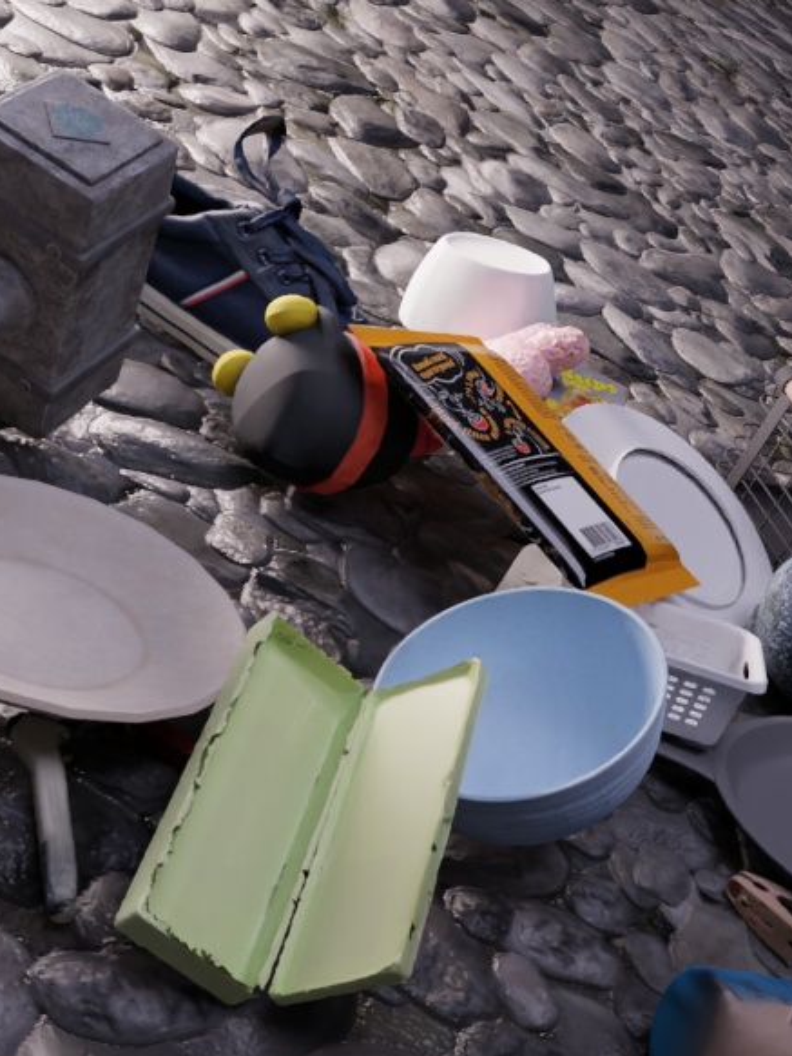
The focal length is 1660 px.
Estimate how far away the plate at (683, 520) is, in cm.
110.5
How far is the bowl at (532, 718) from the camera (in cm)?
84.2
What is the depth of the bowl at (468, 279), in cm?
121.5
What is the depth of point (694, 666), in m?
0.940
